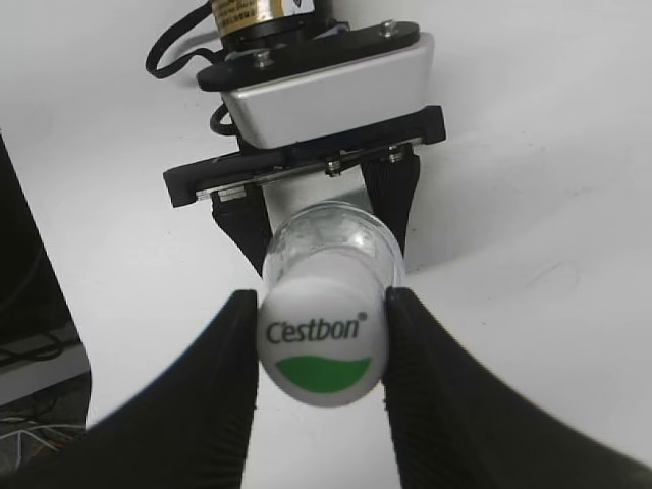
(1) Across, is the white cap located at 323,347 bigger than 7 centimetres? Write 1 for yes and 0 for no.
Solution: 0
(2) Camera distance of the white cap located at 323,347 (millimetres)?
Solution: 107
